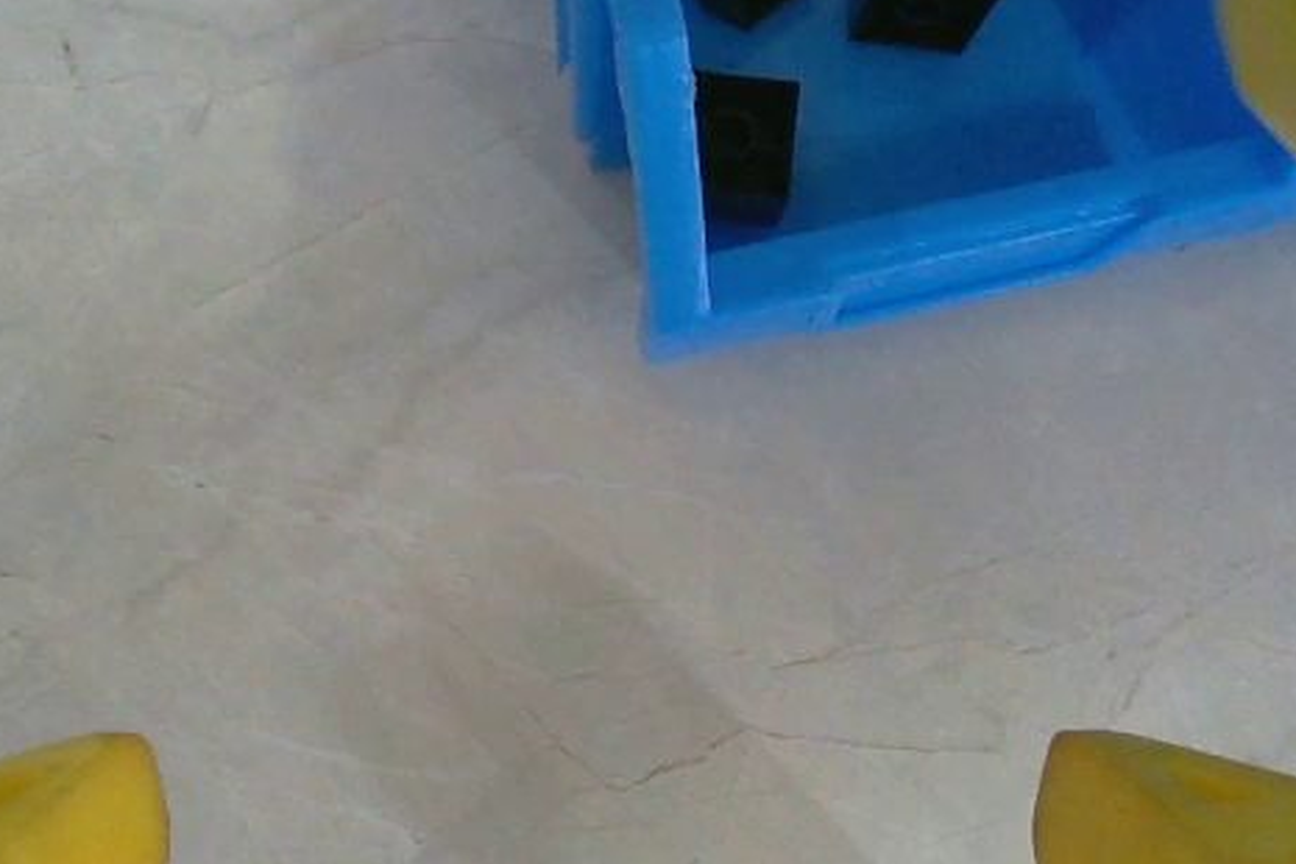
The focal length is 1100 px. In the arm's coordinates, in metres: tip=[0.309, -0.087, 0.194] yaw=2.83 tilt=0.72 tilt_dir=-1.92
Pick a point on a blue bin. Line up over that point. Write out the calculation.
Blue bin: at (1091, 137)
Going straight down, the gripper lands at: (573, 721)
Gap right in the image ≈ 0.140 m
Gap up in the image ≈ 0.148 m
Image right, in the arm's axes = (cos(yaw), sin(yaw)) = (cos(2.83), sin(2.83)) = (-0.952, 0.307)
Image up, in the arm's axes = (-sin(yaw), cos(yaw)) = (-0.307, -0.952)
Move = gap right × image right + gap up × image up = 0.140 × (-0.952, 0.307) + 0.148 × (-0.307, -0.952) = (-0.179, -0.098) m
Target = tip + move = (0.309, -0.087) + (-0.179, -0.098) = (0.130, -0.185) m
Length of the move = √((-0.179)² + (-0.098)²) = 0.204 m
Lined up to begin with (within 0.02 m)? 0.204 ≥ 0.02, so no
